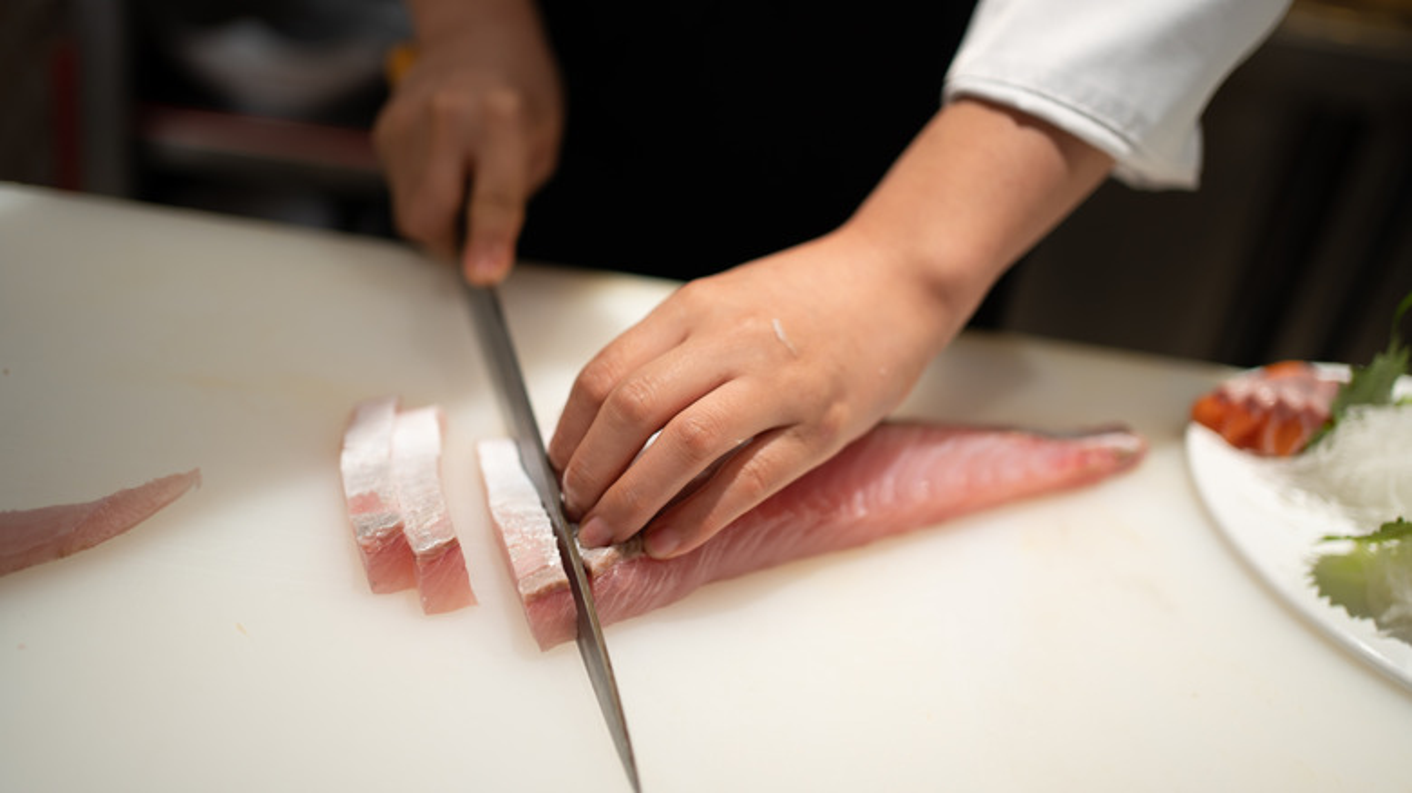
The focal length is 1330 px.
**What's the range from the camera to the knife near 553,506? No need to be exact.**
I'd estimate 43 cm.

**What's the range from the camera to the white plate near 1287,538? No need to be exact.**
I'd estimate 49 cm.

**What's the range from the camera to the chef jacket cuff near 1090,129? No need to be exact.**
I'd estimate 46 cm.

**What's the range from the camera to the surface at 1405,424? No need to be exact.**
I'd estimate 50 cm.

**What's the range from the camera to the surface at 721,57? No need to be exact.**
I'd estimate 59 cm.

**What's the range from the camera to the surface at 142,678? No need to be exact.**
I'd estimate 39 cm.

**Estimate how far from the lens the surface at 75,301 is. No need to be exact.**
Around 50 cm.

